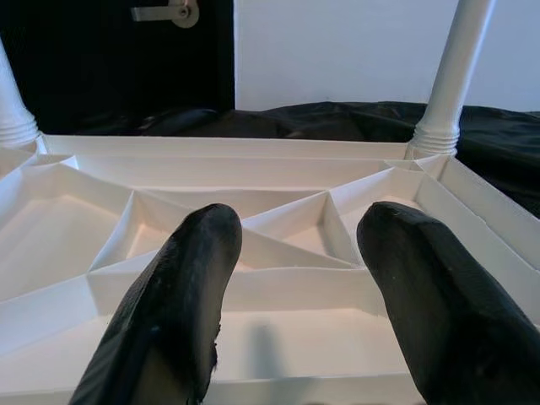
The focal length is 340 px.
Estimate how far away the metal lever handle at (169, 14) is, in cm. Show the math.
Actual size ~ 11.5 cm
Opposite edges: (132, 14), (199, 14)
Size in pixels = 199 - 132 = 67 px
Depth = focal length * actual size / size in pixels = 340 * 11.5 / 67 = 58.4 cm
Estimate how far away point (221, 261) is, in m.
0.085
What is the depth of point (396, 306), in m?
0.081
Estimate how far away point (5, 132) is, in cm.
28.9
